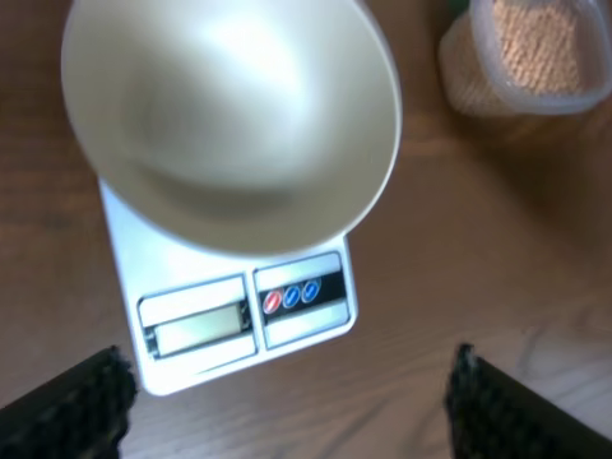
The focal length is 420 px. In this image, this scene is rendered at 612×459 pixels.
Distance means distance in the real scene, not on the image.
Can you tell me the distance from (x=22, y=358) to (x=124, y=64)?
175 millimetres

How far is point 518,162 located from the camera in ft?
1.406

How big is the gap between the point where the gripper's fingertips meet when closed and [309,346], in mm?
217

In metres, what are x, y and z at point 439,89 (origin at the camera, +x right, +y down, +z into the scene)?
(0.125, -0.131, 0.392)

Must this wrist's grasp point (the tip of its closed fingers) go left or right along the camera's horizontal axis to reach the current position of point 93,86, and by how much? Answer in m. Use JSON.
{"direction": "left", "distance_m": 0.095}

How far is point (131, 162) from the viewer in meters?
0.219

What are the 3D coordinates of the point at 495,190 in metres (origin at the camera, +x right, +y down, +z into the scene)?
(0.185, -0.038, 0.409)

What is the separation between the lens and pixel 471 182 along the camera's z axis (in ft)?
1.302

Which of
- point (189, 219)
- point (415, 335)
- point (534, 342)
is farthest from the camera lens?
point (534, 342)

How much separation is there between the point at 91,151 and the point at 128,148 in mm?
58

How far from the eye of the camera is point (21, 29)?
0.247 meters

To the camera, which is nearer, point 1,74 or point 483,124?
point 1,74

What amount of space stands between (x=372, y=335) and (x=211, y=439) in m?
0.141

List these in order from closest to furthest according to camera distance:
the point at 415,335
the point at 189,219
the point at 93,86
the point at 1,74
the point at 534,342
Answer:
the point at 93,86 → the point at 189,219 → the point at 1,74 → the point at 415,335 → the point at 534,342

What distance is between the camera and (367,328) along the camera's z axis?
32.8 centimetres

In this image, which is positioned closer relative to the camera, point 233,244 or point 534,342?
point 233,244

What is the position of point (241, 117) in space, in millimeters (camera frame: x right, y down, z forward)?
(-41, -72, 265)

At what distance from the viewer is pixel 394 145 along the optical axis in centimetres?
22.7

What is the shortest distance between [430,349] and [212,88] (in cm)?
26.8

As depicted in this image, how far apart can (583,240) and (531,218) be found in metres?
0.085

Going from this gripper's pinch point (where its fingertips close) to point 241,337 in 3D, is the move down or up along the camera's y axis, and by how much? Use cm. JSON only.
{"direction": "down", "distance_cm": 3.6}

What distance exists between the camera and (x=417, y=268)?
357 mm

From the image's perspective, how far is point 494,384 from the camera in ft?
0.264

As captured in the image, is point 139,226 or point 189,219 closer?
point 189,219

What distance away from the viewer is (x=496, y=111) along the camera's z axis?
0.378m

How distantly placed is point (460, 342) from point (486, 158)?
17.8cm

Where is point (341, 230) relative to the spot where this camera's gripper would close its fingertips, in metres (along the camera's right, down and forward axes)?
(0.021, -0.034, 0.113)
